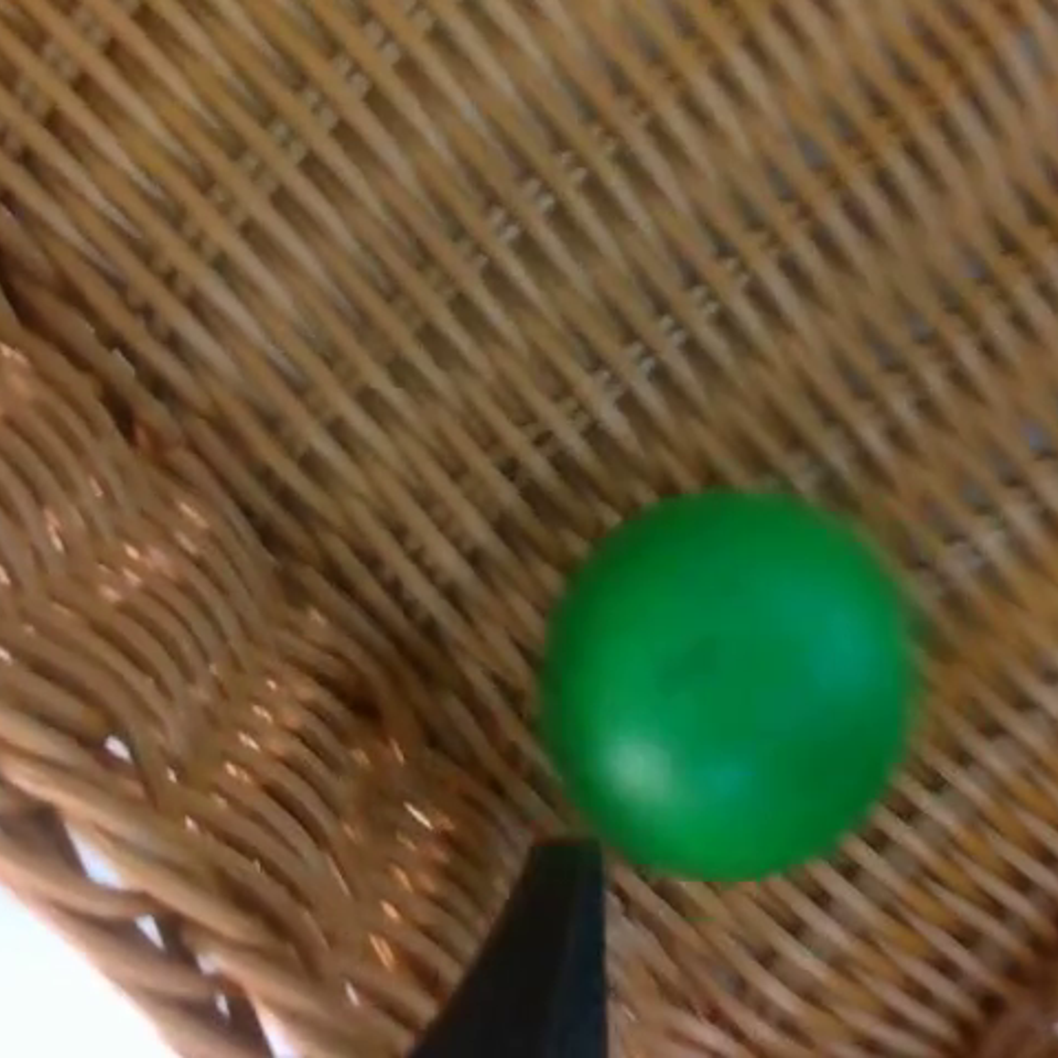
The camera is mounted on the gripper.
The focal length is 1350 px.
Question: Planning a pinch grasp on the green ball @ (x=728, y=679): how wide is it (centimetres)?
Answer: about 4.5 centimeters

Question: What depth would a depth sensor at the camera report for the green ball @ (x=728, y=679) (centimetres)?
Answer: about 14.9 centimeters

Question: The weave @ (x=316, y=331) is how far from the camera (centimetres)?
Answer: about 17.0 centimeters

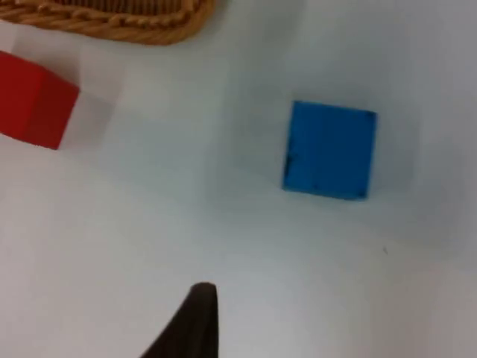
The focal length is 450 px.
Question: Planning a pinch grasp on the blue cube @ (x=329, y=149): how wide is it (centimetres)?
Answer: about 4.9 centimeters

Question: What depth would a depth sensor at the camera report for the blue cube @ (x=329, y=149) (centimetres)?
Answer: about 26.2 centimeters

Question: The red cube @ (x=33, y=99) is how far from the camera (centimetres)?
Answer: about 28.1 centimeters

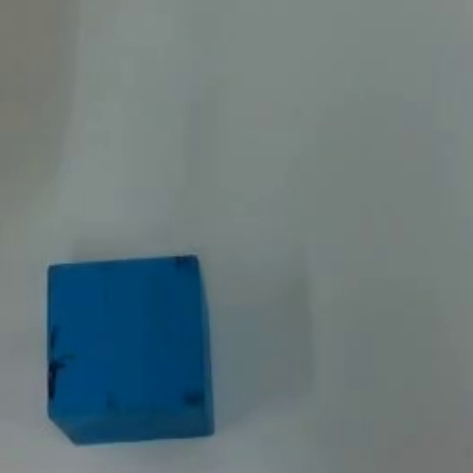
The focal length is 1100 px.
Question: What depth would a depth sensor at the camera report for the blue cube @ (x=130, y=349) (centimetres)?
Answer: about 34.2 centimeters

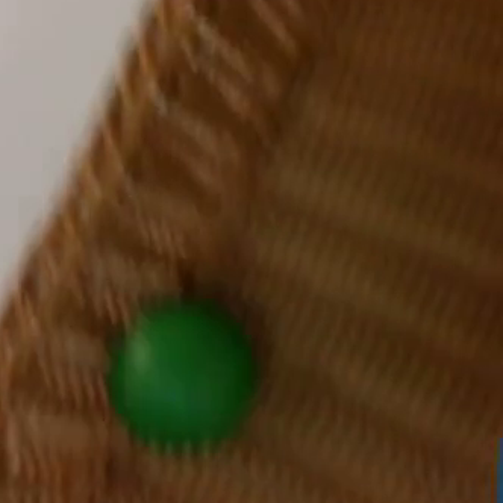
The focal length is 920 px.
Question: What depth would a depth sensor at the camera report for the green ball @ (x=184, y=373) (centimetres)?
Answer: about 26.1 centimeters

